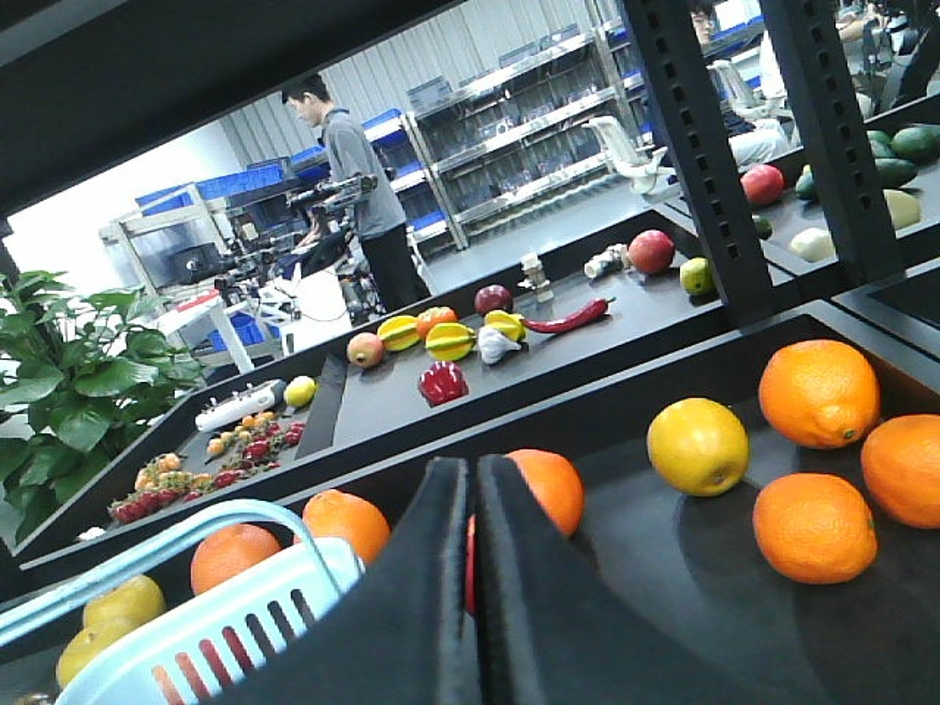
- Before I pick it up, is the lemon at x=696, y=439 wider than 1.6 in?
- Yes.
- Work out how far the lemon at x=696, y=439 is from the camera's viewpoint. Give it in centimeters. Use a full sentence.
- From the lens, the lemon at x=696, y=439 is about 61 cm away.
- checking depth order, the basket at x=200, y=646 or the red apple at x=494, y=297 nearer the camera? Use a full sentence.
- Looking at the basket at x=200, y=646 and the red apple at x=494, y=297, the camera sits closer to the basket.
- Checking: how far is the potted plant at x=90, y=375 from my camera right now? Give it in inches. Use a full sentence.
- The potted plant at x=90, y=375 appears at a camera distance of 88 in.
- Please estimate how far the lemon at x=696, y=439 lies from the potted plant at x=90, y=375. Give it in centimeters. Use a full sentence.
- In the real scene, the lemon at x=696, y=439 and the potted plant at x=90, y=375 are separated by 210 cm, point to point.
